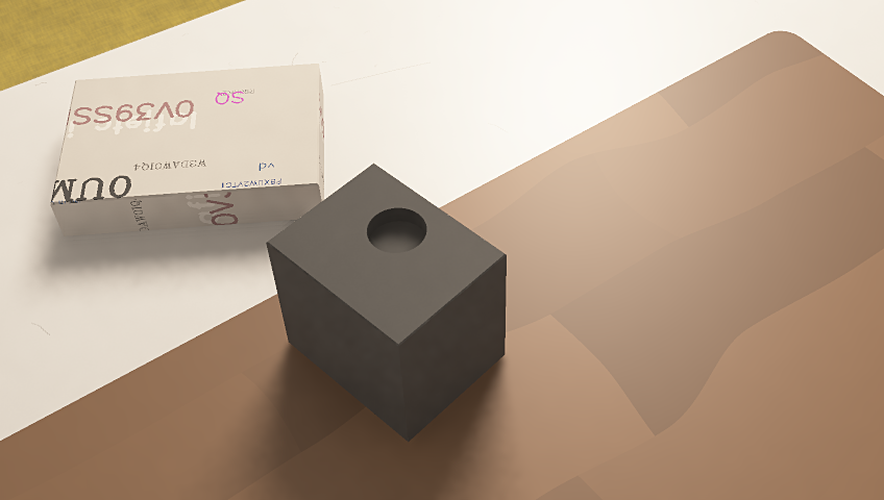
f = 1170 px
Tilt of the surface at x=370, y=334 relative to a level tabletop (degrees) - 90 deg
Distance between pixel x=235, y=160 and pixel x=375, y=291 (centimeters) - 13 cm
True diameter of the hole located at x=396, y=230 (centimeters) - 2 cm
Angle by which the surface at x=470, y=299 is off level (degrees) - 90 deg
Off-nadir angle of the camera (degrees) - 40 deg
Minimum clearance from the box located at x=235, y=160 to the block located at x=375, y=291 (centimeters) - 4 cm
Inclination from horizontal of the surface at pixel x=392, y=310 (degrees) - 0 deg
